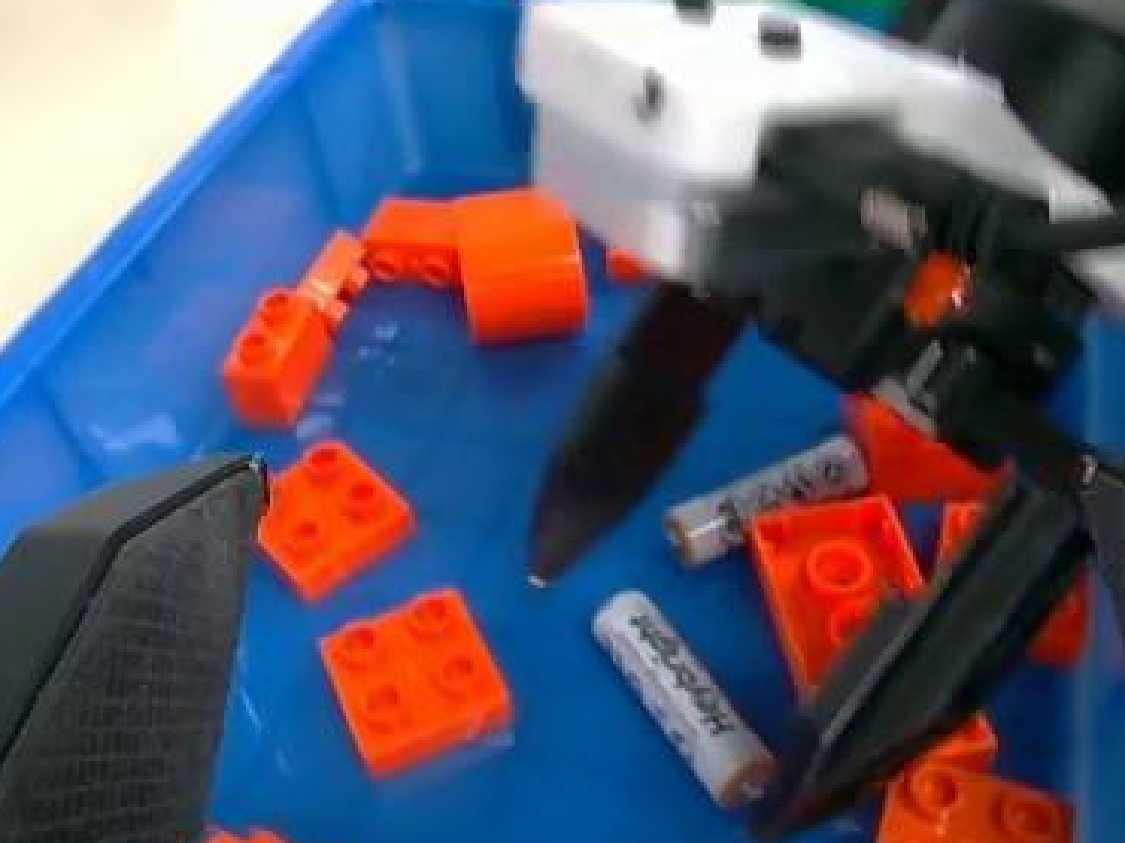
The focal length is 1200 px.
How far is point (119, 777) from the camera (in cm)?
7.1
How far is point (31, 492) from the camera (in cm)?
24.2
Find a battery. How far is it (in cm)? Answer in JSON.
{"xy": [723, 750], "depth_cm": 21.3}
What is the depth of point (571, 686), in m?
0.236
